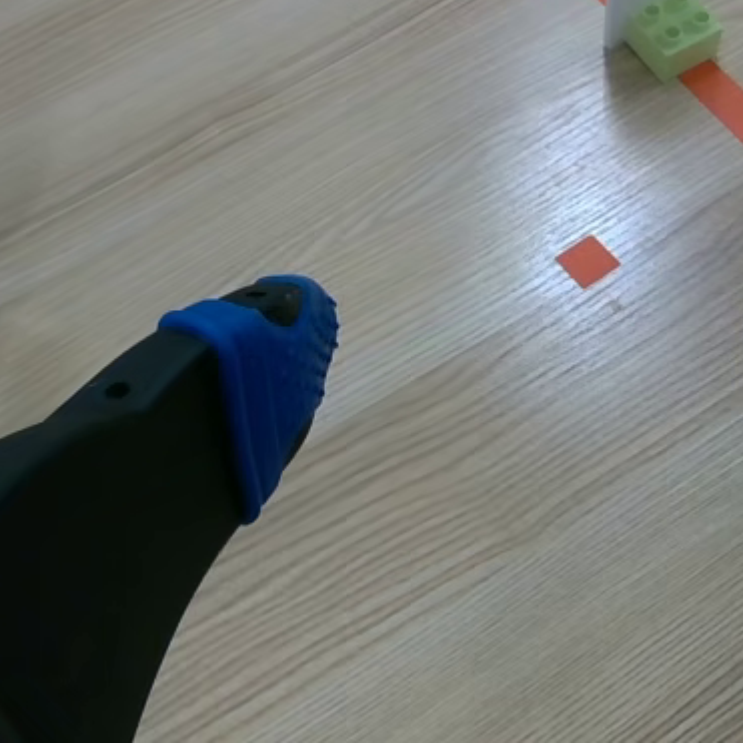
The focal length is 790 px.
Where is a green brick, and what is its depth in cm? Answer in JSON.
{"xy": [671, 33], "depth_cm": 36.0}
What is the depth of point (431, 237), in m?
0.352
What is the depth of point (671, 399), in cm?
30.4
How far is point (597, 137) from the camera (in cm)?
36.6
